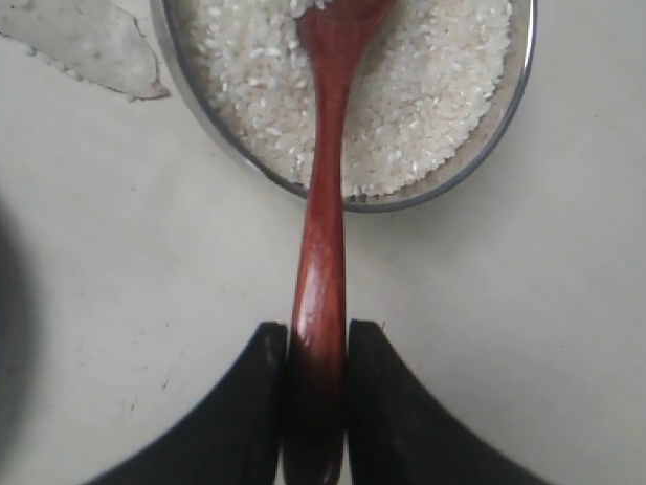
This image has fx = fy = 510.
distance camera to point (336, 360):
10.3 centimetres.
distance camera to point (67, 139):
18.6 centimetres.
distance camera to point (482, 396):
30.4 centimetres.
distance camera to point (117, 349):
20.5 centimetres.
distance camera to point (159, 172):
20.2 centimetres.
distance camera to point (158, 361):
21.3 centimetres.
